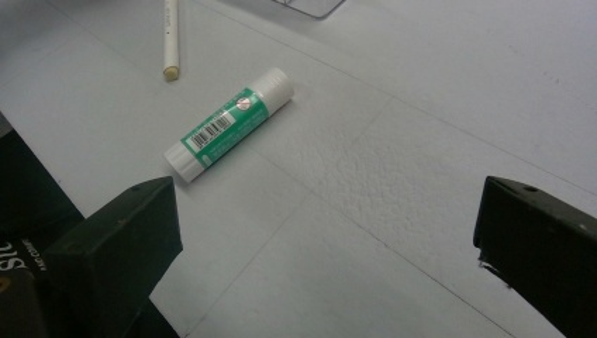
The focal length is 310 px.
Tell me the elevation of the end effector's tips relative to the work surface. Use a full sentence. The tool tip's height over the work surface is 7.6 cm.
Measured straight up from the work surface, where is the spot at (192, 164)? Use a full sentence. The spot at (192, 164) is 2.1 cm above the work surface.
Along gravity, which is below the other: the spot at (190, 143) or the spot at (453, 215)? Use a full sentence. Of the spot at (190, 143) and the spot at (453, 215), the spot at (453, 215) is lower.
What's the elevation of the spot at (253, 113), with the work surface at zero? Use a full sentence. Relative to the work surface, the height of the spot at (253, 113) is 2.2 cm.
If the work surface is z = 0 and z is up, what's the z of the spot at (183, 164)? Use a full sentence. The spot at (183, 164) is 2.3 cm above the work surface.
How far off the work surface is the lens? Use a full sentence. The lens's height over the work surface is 17.9 cm.
